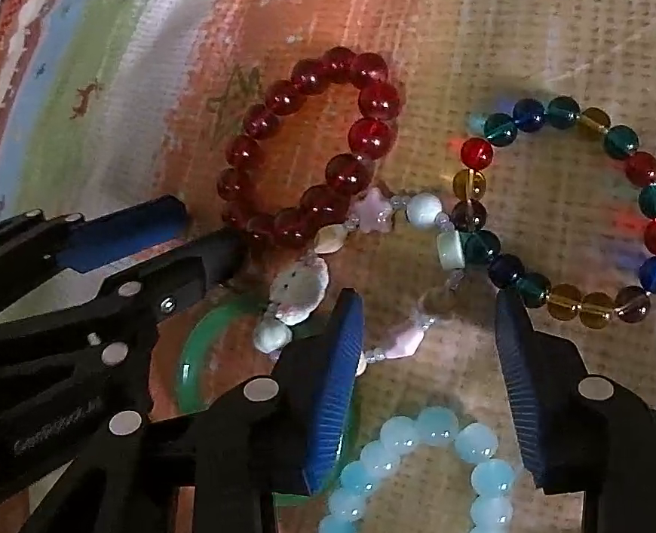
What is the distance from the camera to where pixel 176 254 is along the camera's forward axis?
0.14m

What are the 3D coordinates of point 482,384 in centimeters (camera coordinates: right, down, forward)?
(4.0, 3.3, 11.9)

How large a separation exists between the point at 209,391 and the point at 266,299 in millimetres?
45

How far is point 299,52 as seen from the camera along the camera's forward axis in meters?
0.17

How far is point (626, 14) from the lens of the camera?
10.2cm

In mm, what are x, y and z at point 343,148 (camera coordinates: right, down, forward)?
(5, -39, 151)

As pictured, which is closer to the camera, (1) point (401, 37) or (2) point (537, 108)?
(2) point (537, 108)

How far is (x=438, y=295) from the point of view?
0.13 meters

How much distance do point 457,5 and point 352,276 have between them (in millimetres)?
97

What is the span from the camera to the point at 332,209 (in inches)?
5.74

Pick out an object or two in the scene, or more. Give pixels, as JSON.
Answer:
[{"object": "red bead bracelet", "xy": [258, 133]}, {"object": "multicolour bead bracelet", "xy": [652, 196]}, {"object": "pale charm bracelet", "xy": [303, 288]}, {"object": "green bangle", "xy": [197, 347]}, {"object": "light blue bead bracelet", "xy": [482, 461]}]

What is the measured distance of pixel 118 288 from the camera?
127 millimetres

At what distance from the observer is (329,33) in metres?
0.16

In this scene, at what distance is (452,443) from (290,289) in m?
0.07

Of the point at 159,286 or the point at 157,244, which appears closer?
the point at 159,286

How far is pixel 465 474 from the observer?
11.7 centimetres

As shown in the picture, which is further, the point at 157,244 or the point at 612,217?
the point at 157,244

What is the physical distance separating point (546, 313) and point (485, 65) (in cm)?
7.7
